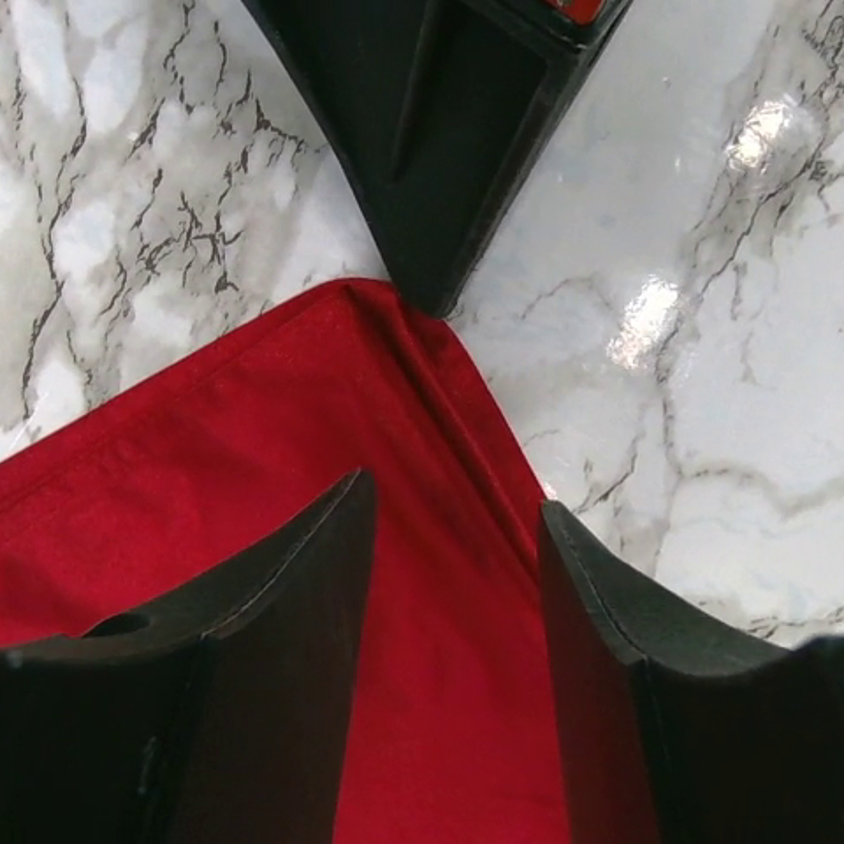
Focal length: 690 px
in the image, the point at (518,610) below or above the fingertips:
below
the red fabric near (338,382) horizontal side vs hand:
left
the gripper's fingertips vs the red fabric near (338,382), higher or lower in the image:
lower
